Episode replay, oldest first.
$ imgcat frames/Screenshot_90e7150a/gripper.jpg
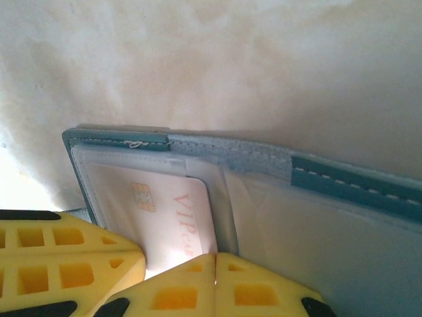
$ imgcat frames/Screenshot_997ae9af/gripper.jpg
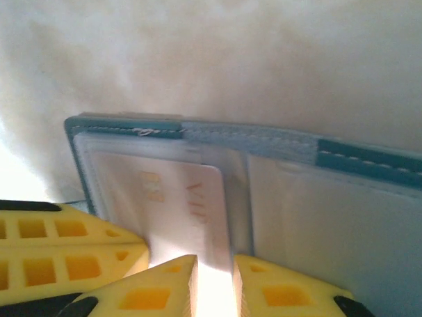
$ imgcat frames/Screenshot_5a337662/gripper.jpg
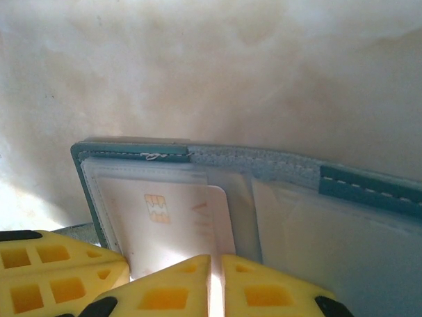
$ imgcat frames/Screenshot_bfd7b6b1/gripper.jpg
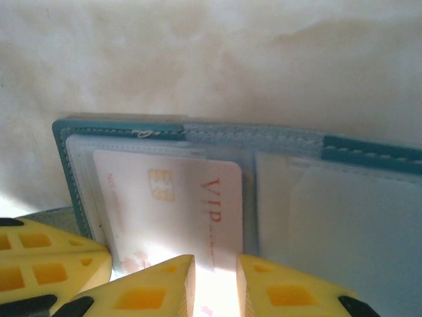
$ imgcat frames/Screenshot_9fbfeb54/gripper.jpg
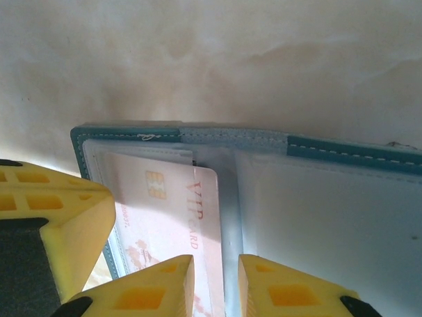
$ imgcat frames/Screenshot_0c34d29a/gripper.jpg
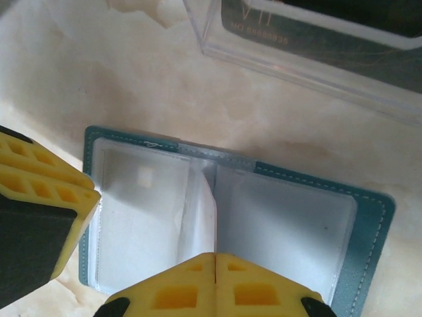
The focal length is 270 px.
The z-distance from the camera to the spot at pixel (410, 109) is 11.1cm.
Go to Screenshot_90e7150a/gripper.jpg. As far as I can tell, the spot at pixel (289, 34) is 5.7cm from the camera.
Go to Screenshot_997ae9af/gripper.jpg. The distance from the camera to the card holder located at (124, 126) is 9.6cm.
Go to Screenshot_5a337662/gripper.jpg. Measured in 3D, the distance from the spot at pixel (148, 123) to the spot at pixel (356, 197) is 6.7cm.
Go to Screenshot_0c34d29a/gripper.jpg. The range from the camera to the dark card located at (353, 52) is 11.1cm.
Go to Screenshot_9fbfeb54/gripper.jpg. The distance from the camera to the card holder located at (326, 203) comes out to 9.1cm.
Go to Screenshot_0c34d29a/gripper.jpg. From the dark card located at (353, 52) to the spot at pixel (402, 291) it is 11.0cm.
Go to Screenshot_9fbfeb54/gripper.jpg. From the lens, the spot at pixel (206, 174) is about 10.0cm away.
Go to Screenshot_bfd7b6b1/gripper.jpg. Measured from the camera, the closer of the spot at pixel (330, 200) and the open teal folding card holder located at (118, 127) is the spot at pixel (330, 200).
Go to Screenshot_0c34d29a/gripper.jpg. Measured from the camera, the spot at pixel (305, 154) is 12.6cm away.
